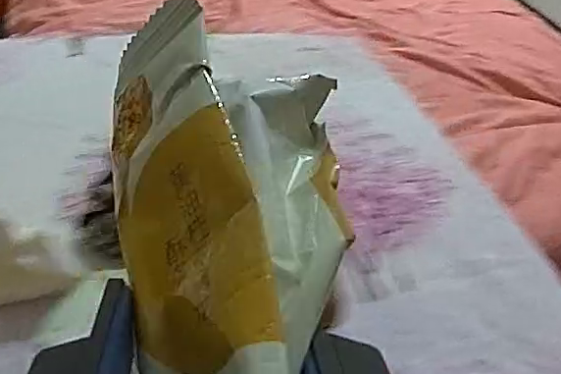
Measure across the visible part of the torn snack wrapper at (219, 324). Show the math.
Real size: about 3.3 cm
Endpoints: (138, 334), (322, 312)
Size in pixels = sqrt((322 - 138)^2 + (334 - 312)^2) = 185 px
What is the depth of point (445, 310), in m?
0.318
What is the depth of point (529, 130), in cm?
100.1
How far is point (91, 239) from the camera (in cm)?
31.7
